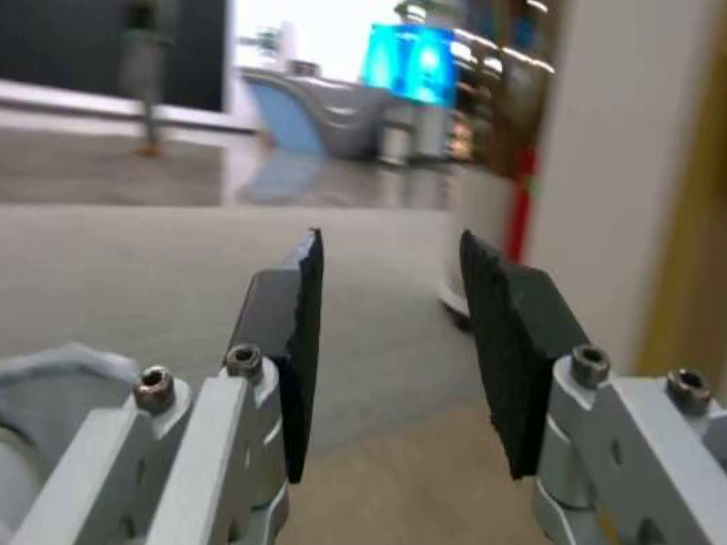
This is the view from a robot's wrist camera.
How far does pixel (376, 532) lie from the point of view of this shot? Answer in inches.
31.5 in

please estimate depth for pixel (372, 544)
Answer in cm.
77.5 cm

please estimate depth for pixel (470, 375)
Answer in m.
1.322 m

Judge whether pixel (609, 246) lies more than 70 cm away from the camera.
yep

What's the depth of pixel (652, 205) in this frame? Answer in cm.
116.2 cm

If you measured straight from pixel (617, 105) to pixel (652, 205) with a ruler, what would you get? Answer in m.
0.227 m

